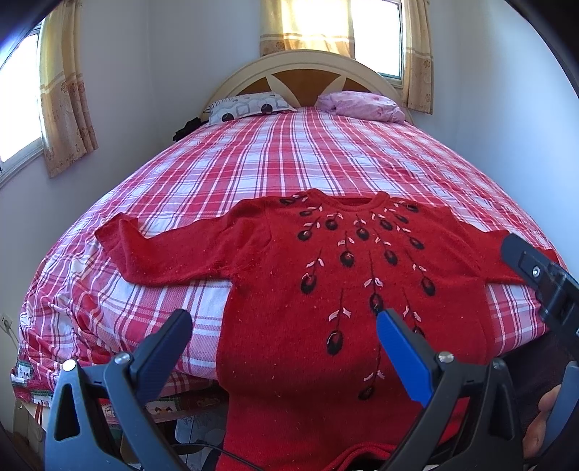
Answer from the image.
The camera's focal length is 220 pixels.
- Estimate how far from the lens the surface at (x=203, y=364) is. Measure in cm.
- 21.2 cm or so.
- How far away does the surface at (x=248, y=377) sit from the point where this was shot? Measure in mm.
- Estimated at 201 mm.
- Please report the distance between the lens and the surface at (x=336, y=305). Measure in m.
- About 0.248 m.
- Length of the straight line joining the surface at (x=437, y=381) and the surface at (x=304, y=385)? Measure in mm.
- I get 176 mm.
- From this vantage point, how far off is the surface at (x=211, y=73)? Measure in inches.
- Depth: 56.3 in.
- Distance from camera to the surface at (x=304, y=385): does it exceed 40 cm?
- Nope
